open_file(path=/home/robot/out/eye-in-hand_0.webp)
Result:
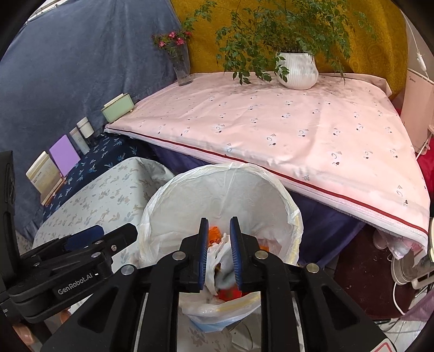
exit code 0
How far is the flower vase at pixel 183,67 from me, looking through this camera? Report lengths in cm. 88.6
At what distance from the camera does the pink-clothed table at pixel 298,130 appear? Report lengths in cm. 30.0
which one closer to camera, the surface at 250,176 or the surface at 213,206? surface at 250,176
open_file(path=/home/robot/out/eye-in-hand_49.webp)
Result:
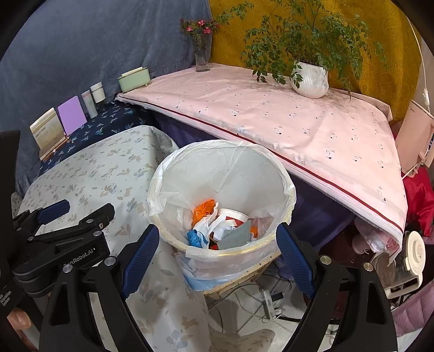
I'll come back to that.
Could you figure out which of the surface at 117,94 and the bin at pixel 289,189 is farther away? surface at 117,94
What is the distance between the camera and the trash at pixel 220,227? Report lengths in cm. 38.0
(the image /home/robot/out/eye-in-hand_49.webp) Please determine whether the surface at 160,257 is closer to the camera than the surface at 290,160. yes
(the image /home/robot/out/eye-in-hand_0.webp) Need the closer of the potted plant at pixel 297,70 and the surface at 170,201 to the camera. surface at 170,201
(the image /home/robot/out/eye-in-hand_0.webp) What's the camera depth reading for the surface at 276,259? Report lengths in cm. 7.2
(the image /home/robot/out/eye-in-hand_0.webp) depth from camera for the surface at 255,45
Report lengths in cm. 39.5
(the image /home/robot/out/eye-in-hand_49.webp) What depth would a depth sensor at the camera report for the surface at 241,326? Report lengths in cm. 61.2
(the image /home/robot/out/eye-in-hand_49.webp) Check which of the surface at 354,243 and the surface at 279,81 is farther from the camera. surface at 279,81
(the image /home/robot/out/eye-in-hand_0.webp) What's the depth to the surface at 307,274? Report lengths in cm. 6.0
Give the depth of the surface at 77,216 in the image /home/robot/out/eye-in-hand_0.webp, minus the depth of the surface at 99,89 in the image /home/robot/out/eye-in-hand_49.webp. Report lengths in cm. -38.5
